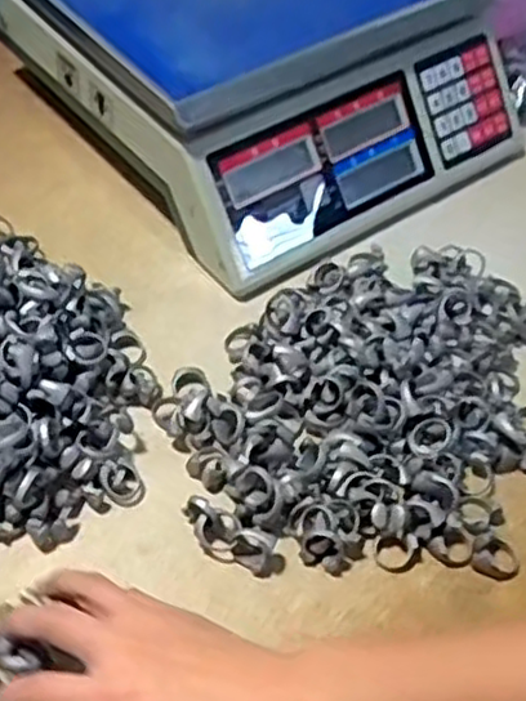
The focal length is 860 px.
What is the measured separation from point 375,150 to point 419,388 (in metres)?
0.199

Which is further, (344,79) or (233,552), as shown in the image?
(344,79)

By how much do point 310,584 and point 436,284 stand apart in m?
0.236

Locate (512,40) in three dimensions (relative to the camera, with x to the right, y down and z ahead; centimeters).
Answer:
(19.9, -24.4, 76.0)

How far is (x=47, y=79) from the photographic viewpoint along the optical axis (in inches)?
25.61

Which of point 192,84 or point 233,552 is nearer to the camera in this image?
point 233,552

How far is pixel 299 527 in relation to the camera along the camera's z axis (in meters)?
0.454

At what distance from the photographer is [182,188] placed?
56.9 centimetres

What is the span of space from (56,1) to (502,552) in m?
0.448

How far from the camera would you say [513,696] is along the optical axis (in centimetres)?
34.0

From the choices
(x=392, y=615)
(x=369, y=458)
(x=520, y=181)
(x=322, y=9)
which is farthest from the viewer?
(x=520, y=181)

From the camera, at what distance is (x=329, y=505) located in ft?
1.523

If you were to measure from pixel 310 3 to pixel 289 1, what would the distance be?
0.014 meters

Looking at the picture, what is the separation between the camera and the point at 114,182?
64.2 cm

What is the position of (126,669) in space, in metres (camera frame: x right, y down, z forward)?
(-0.057, 0.133, 0.341)

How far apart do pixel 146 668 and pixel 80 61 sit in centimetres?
42.0

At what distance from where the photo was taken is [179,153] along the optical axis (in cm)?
55.8

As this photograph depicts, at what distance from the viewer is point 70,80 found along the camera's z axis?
0.625m

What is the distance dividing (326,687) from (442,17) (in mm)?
493

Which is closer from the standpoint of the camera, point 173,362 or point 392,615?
point 392,615

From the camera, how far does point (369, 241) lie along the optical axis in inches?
24.21

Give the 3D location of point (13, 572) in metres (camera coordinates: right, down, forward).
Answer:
(-0.129, 0.115, 0.427)

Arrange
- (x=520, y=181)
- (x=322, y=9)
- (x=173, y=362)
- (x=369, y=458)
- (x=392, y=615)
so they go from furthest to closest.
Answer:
1. (x=520, y=181)
2. (x=322, y=9)
3. (x=173, y=362)
4. (x=369, y=458)
5. (x=392, y=615)
